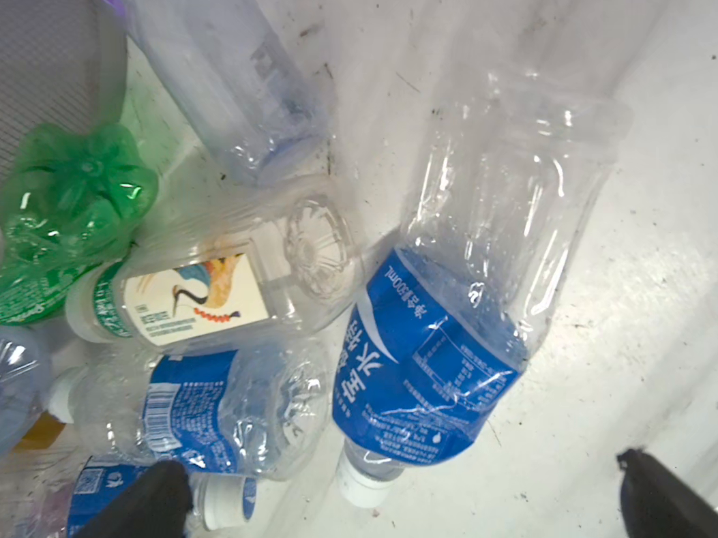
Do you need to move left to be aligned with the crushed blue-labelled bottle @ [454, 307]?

no

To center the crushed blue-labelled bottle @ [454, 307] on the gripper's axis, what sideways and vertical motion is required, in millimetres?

right 26, down 32

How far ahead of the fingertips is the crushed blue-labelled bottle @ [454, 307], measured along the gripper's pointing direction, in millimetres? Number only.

95

